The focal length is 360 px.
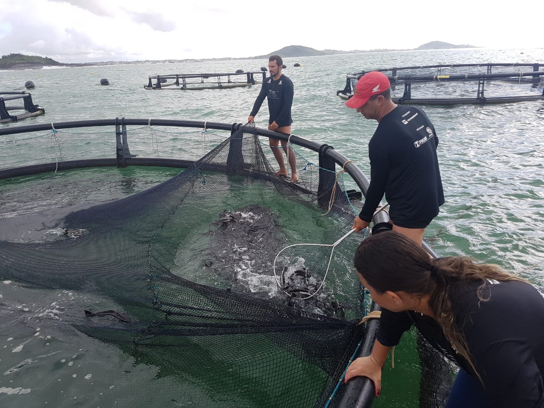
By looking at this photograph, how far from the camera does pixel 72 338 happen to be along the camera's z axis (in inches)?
141

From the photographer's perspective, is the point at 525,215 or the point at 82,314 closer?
the point at 82,314

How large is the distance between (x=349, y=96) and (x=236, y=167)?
15.3m

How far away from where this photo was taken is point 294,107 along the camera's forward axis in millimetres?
21188

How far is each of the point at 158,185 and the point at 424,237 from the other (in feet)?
14.4

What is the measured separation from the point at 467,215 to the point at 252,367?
17.1 ft

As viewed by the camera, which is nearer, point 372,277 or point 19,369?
point 372,277

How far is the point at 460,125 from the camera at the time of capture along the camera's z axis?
13.7 meters

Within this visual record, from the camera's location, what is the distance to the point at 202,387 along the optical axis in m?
3.02

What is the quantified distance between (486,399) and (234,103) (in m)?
23.9

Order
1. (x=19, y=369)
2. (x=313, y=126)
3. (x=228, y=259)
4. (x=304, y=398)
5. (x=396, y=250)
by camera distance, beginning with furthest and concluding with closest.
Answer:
(x=313, y=126) → (x=228, y=259) → (x=19, y=369) → (x=304, y=398) → (x=396, y=250)

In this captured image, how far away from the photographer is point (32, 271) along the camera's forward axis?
13.0ft

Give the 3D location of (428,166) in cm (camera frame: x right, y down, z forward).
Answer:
(140, -33, 322)

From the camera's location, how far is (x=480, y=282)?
1517 mm

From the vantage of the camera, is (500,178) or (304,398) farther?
(500,178)

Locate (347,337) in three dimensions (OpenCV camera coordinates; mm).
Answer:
(509, 894, 2422)

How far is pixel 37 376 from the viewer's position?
10.5ft

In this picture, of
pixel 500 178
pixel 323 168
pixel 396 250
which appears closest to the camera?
pixel 396 250

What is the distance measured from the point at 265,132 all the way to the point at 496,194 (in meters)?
4.81

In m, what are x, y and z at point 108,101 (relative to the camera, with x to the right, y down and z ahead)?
(-13.26, -8.30, 29.30)

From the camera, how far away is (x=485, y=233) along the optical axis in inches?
231

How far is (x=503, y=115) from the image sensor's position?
14.6 m

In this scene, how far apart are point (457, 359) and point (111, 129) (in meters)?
17.9
